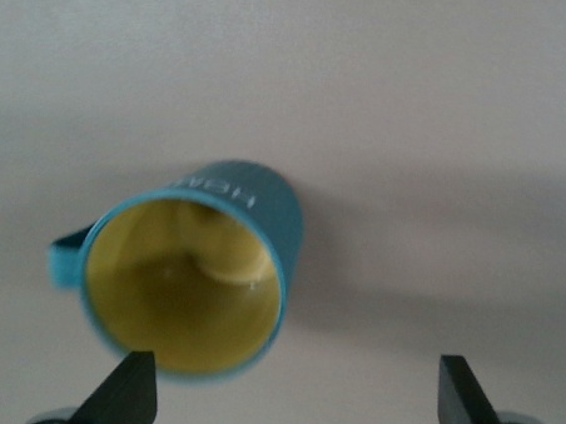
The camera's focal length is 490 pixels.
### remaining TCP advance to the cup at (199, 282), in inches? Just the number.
4.6

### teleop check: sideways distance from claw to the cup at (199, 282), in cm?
left by 6.6

